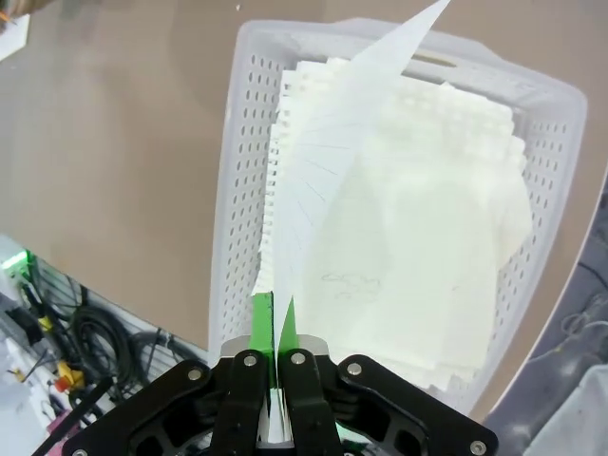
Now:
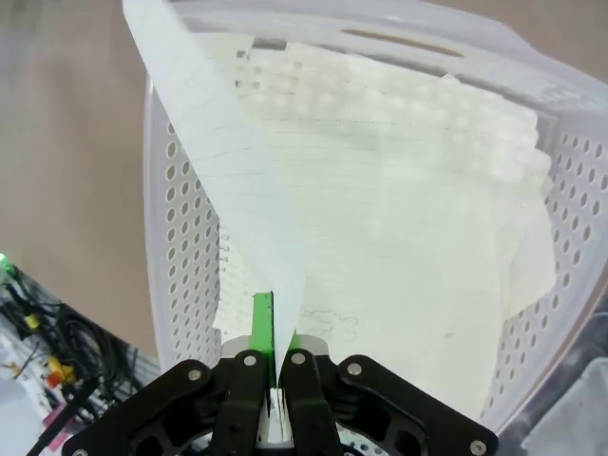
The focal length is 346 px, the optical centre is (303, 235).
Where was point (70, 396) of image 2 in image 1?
[77, 401]
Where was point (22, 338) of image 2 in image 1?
[31, 343]
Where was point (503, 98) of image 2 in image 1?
[486, 98]
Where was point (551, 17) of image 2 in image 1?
[522, 38]
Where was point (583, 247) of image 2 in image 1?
[550, 197]
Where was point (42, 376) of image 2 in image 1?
[48, 382]
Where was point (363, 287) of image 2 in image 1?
[384, 248]
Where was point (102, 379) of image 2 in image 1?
[115, 380]
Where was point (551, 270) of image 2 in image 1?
[530, 221]
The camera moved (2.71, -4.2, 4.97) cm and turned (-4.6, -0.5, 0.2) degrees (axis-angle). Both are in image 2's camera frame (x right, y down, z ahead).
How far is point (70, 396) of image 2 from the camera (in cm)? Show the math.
Same point in image 1: (77, 401)
Lens distortion: too large to triangulate
Estimated depth ≈ 72.6 cm
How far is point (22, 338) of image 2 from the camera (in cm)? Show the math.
Same point in image 1: (31, 343)
Lens distortion: too large to triangulate
Estimated depth ≈ 74.5 cm
